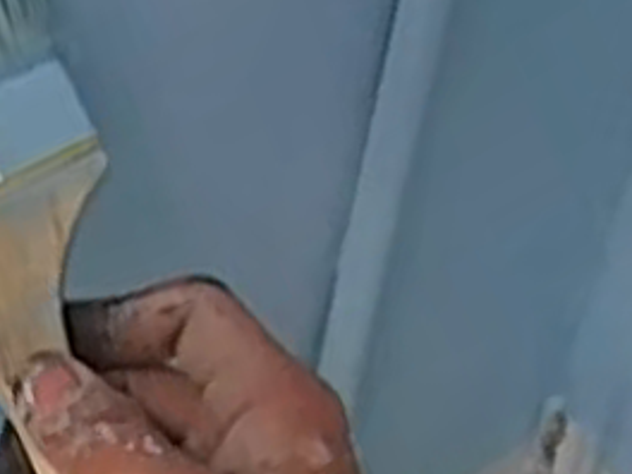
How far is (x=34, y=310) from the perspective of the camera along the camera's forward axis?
0.404m

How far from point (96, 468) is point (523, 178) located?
40.4cm

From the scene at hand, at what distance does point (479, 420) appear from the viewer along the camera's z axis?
30.99 inches

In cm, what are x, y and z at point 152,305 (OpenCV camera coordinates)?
(-4.3, 1.8, 41.3)

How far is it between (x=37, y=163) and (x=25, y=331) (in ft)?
0.146

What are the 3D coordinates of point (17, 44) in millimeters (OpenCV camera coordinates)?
(-79, -51, 414)

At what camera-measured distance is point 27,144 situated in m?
0.414

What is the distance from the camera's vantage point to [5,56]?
41.2cm

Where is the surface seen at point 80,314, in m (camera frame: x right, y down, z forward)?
(-0.062, 0.021, 0.413)

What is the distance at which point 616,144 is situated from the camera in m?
0.713

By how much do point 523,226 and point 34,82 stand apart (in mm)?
375

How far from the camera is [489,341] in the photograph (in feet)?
2.544

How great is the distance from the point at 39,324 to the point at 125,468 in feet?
0.175

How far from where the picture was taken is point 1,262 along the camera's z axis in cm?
40.3

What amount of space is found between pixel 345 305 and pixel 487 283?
0.183 meters

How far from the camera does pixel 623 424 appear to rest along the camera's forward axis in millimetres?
764

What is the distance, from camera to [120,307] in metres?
0.413

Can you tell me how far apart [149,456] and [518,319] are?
41.8 cm
